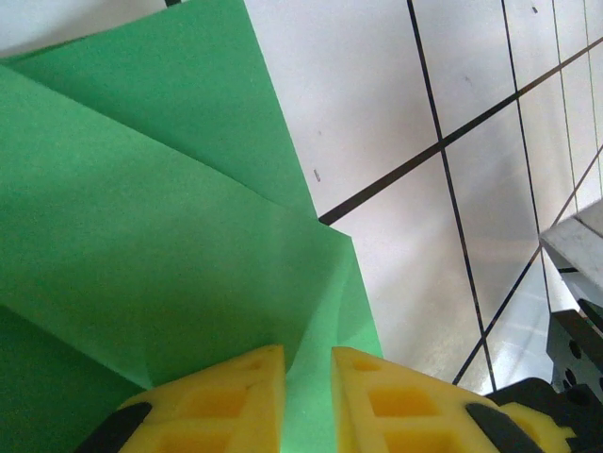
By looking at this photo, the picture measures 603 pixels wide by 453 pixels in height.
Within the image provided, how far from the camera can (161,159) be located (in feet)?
0.240

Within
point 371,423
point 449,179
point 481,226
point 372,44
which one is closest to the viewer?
point 371,423

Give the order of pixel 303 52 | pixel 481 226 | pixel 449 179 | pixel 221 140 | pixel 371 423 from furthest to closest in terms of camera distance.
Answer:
pixel 481 226
pixel 449 179
pixel 303 52
pixel 221 140
pixel 371 423

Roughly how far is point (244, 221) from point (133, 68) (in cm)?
3.9

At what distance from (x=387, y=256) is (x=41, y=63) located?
110mm

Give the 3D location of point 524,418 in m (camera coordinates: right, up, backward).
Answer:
(0.074, -0.063, -0.122)

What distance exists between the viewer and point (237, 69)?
0.295 feet

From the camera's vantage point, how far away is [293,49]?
0.104 meters

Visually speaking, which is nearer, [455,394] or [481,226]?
[455,394]

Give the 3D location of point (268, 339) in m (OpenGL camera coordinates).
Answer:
(-0.008, -0.027, -0.092)

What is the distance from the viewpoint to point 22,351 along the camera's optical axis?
2.41 inches

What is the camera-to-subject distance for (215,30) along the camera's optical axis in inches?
3.38

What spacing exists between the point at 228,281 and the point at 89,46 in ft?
0.175

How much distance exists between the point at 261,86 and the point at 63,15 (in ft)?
0.142

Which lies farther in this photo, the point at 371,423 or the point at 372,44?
the point at 372,44

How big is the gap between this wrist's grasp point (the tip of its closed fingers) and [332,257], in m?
0.032

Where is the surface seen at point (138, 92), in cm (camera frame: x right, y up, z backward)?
(-3.2, 2.7, -7.2)

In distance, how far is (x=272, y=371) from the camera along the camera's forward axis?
0.250ft

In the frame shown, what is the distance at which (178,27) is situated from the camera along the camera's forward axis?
0.080 meters

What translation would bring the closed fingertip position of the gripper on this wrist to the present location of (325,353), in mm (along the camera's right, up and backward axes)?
(6, -2, -15)

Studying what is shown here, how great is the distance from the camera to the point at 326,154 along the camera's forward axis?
11.2 cm

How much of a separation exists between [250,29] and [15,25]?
49mm

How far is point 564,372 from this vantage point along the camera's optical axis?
144mm

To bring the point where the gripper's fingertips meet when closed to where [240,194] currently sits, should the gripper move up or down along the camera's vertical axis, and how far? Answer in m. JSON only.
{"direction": "up", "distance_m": 0.042}

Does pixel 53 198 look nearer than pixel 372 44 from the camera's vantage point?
Yes

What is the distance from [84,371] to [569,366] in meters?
0.161

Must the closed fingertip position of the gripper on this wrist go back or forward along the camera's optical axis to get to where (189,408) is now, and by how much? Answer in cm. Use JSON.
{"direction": "back", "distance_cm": 2.7}
